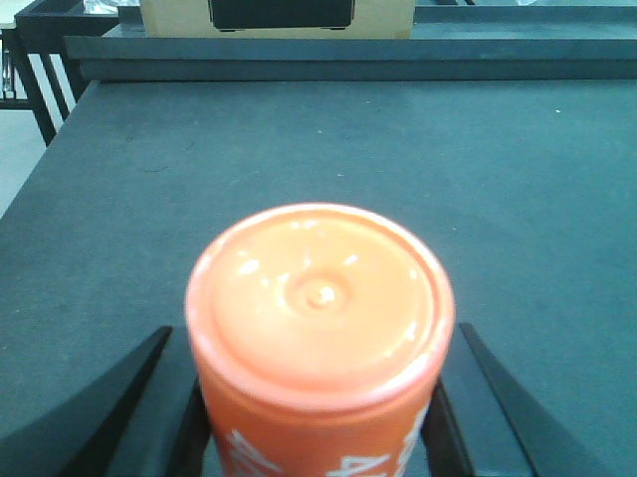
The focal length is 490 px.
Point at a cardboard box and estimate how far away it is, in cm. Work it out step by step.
Position in the image: (169, 19)
Edges: (143, 19), (412, 19)
Size in pixels = 412 − 143 = 269 px
Physical size ≈ 46.0 cm
Distance = focal length × physical size / size in pixels = 490 × 46.0 / 269 = 83.8 cm
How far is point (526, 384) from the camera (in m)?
0.45
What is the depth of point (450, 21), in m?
1.10
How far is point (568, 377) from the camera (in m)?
0.45
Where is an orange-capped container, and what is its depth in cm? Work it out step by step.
Position in the image: (319, 305)
Edges: (191, 340), (449, 340)
Size in pixels = 449 − 191 = 258 px
Physical size ≈ 4.5 cm
Distance = focal length × physical size / size in pixels = 490 × 4.5 / 258 = 8.5 cm
